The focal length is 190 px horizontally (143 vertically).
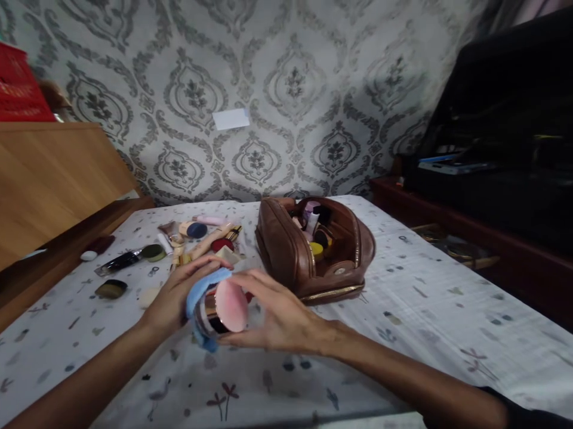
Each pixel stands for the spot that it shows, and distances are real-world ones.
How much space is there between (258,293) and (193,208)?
0.62 metres

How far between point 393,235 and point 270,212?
0.35 meters

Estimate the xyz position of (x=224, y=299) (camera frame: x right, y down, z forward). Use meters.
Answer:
(-0.071, 0.126, 0.202)

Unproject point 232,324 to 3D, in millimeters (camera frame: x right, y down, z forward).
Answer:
(-60, 157, 197)

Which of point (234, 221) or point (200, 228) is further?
point (234, 221)

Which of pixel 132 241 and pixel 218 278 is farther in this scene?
pixel 132 241

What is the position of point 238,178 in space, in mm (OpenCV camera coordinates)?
(-230, -222, 856)

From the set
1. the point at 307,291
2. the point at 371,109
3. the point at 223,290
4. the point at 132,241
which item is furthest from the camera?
the point at 371,109

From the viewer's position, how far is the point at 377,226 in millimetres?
590

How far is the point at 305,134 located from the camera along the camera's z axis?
78.7 cm

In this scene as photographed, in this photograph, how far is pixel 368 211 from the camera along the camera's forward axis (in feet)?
2.18

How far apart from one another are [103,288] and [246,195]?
0.69 metres

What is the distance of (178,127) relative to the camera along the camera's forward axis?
0.67 meters

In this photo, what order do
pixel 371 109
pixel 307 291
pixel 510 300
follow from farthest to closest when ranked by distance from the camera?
pixel 371 109 > pixel 510 300 > pixel 307 291

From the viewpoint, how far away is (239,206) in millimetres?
703

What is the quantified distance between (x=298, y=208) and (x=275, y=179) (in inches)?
16.65

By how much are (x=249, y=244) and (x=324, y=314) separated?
26.5 centimetres

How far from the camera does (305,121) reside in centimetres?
75.3

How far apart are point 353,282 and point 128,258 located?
53.5 cm

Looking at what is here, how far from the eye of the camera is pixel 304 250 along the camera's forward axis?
0.942ft

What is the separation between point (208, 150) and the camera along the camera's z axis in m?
0.74

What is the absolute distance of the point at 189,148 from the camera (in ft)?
2.37
